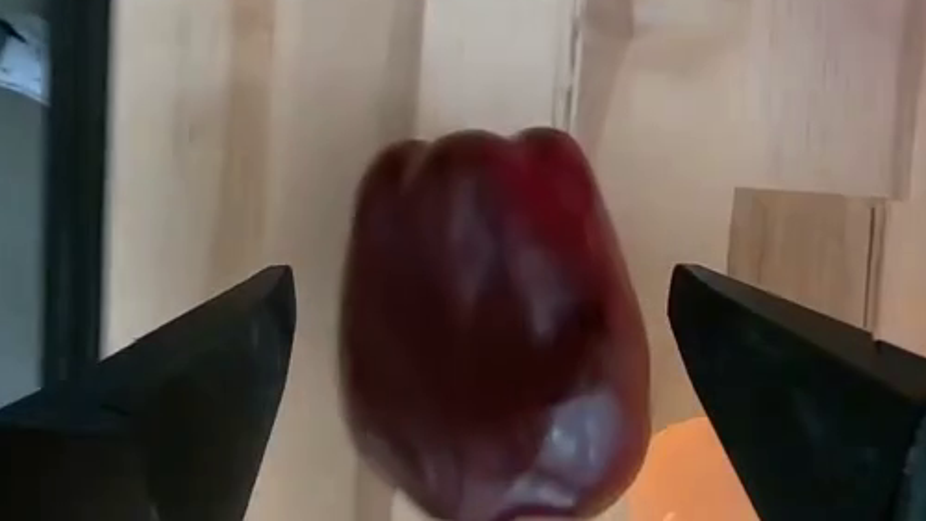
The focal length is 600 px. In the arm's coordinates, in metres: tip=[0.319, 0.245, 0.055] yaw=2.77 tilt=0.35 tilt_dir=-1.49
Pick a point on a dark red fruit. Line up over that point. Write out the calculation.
Dark red fruit: pixel (495, 316)
Spot straight below the gripper: (496, 291)
Error right in the picture ≈ 0.001 m
Error up in the picture ≈ -0.004 m
Picture right, in the arm's axes = (cos(yaw), sin(yaw)) = (cos(2.77), sin(2.77)) = (-0.932, 0.363)
Picture up, in the arm's axes = (-sin(yaw), cos(yaw)) = (-0.363, -0.932)
Move = error right × picture right + error up × picture up = 0.001 × (-0.932, 0.363) + (-0.004) × (-0.363, -0.932) = (0.001, 0.004) m
New position = tip + move = (0.319, 0.245) + (0.001, 0.004) = (0.320, 0.249) m
Distance to move = √(0.001² + 0.004²) = 0.004 m
Lined up before the move (within 0.02 m)? 0.004 < 0.02, so yes
